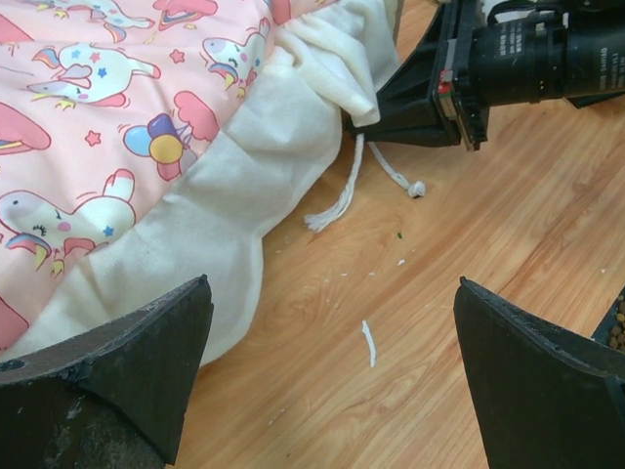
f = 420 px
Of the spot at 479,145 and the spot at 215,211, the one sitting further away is the spot at 479,145.
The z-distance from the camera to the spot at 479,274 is 0.322 meters.
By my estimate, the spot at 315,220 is 0.350 meters from the camera.
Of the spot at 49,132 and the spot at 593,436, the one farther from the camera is the spot at 49,132.
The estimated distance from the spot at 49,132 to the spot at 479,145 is 0.280 meters.
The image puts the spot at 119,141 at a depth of 0.178 meters.
